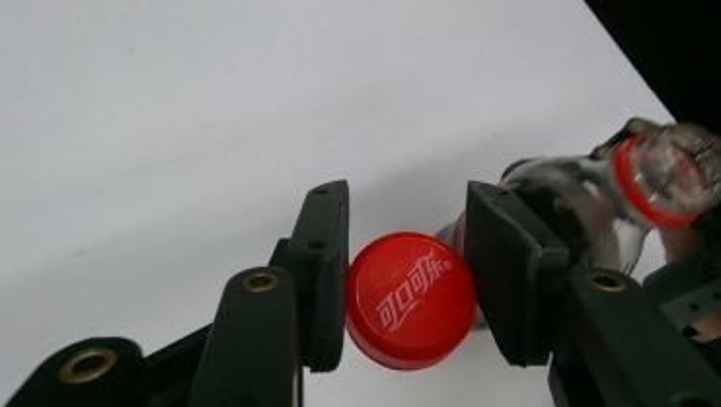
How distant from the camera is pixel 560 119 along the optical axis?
0.398 metres

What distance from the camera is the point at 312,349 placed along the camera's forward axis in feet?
0.268

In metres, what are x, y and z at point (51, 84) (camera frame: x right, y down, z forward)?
(-0.185, -0.071, 0.262)

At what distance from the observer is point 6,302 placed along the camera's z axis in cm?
21.6

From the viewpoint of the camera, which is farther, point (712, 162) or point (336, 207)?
point (712, 162)

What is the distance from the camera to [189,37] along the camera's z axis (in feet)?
0.994

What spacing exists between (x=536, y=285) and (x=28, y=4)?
1.117ft

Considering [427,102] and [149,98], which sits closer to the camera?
[149,98]

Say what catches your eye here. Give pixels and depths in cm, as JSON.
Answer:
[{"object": "red bottle cap", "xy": [410, 298], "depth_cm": 9.5}]

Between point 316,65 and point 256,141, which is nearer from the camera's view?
point 256,141

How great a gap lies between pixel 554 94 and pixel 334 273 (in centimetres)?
39.7

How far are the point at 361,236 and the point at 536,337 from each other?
0.213 meters

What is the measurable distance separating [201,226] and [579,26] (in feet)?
1.465

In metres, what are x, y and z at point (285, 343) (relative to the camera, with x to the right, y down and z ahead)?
(-0.011, 0.020, 0.061)

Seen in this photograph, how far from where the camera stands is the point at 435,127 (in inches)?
13.59

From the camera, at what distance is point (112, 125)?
264 millimetres

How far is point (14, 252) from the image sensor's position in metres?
0.225

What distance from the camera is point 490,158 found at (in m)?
0.353
